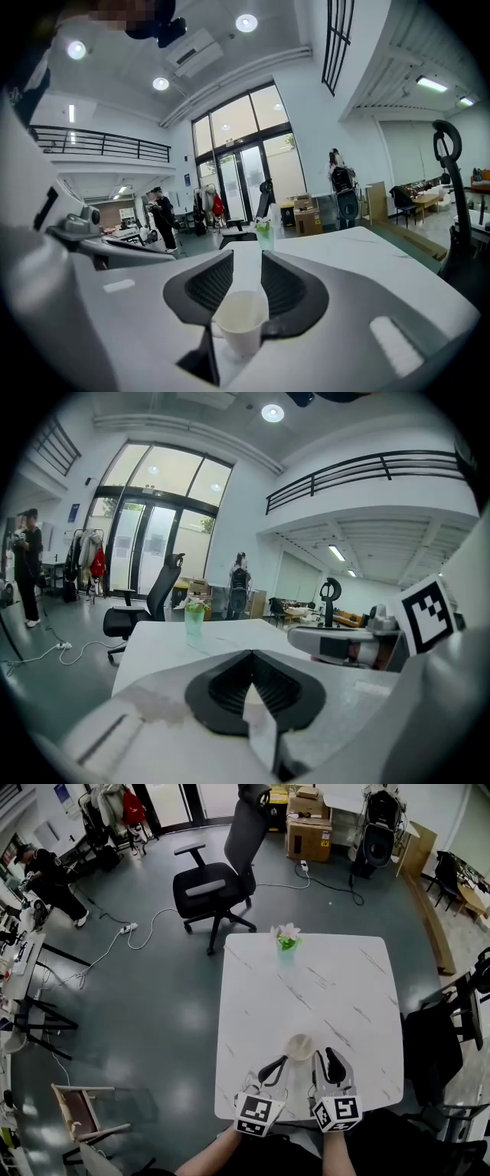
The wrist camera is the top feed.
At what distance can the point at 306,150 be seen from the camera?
2.551m

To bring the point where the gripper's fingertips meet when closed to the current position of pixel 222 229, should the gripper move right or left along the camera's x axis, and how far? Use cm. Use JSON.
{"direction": "left", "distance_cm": 75.0}

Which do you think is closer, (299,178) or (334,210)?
(334,210)

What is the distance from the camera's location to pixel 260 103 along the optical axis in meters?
3.107

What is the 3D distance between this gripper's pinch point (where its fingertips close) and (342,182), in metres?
2.136

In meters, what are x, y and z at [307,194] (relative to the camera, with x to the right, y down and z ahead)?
(1.367, 0.010, 2.428)

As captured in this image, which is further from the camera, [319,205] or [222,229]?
[222,229]

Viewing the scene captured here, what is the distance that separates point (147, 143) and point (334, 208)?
631.4 centimetres

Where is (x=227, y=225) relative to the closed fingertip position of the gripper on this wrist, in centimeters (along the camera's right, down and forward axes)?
(-60.4, 95.5, 353.7)

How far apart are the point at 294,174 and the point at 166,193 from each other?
4.668 meters

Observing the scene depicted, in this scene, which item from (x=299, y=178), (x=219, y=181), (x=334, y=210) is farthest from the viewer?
(x=219, y=181)

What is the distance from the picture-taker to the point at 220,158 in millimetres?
3850

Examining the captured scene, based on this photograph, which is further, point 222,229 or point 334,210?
point 222,229

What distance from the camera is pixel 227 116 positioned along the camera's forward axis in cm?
361.5

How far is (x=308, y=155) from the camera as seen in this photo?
2542 millimetres

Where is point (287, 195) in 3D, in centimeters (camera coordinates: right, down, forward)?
(113.5, 3.4, 310.8)

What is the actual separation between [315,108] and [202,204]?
4.372 metres

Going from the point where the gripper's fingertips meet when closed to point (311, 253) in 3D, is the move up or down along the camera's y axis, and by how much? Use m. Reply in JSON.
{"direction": "down", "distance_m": 0.167}

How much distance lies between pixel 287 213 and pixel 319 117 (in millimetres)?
2567

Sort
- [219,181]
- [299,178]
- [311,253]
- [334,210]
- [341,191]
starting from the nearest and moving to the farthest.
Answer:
1. [311,253]
2. [341,191]
3. [334,210]
4. [299,178]
5. [219,181]

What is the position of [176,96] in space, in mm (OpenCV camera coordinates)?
(-2960, -4122, 3557)

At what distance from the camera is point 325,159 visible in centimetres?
238.0

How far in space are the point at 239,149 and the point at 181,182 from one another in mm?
2638

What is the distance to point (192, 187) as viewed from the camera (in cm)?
396.2

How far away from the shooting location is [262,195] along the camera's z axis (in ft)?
5.005

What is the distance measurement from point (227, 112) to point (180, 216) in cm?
419.7

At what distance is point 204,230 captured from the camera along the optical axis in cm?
353.8
